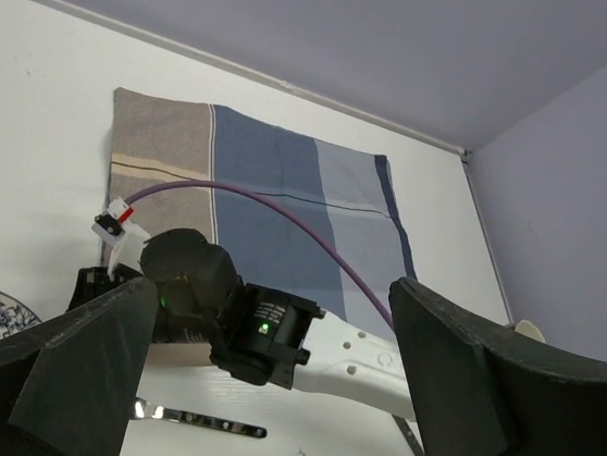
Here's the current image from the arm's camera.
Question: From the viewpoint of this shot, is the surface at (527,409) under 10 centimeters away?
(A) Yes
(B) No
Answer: A

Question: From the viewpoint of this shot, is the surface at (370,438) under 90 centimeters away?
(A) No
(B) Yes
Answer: B

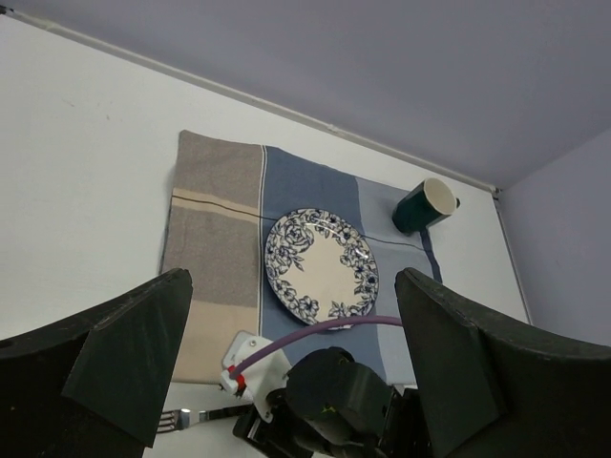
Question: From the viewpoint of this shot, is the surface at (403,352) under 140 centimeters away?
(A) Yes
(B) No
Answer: A

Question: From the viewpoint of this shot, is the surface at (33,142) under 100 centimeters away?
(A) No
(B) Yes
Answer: B

